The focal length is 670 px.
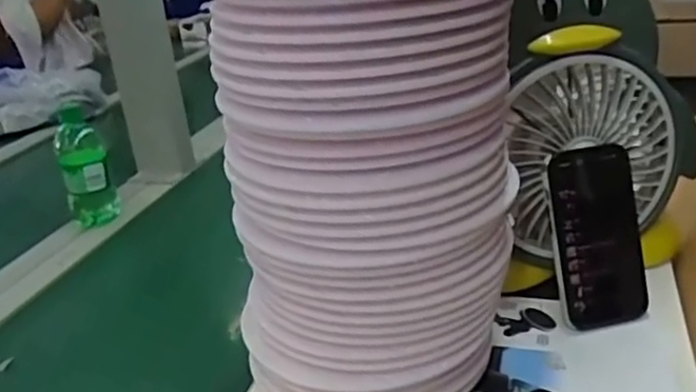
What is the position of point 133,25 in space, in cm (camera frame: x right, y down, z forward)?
(-33.2, -26.4, 104.3)

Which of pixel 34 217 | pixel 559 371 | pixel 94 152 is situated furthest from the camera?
pixel 34 217

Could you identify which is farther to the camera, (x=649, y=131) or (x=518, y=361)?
(x=649, y=131)

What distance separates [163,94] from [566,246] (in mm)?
728

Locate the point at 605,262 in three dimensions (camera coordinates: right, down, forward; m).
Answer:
(0.217, 0.056, 0.567)

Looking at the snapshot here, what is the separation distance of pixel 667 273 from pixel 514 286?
14.8 centimetres

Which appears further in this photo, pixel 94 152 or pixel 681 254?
pixel 94 152

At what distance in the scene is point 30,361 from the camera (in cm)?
64.0

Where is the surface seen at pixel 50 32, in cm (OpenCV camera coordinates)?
(-96.6, -53.2, 218.6)

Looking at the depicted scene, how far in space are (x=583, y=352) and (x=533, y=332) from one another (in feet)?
0.147

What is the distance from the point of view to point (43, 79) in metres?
1.308

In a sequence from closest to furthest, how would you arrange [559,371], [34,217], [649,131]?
[559,371] < [649,131] < [34,217]

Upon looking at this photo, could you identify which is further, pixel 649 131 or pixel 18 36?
pixel 18 36

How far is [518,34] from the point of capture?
0.559 m

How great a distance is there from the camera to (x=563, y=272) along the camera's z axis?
22.32 inches

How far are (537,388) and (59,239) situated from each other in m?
0.595

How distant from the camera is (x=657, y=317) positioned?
57.0cm

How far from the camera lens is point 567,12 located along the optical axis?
22.17 inches

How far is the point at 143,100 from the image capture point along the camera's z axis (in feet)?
3.400

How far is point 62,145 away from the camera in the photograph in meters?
0.842

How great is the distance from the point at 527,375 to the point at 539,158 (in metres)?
0.183

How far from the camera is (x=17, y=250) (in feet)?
3.766

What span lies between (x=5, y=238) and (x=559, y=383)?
3.177 feet
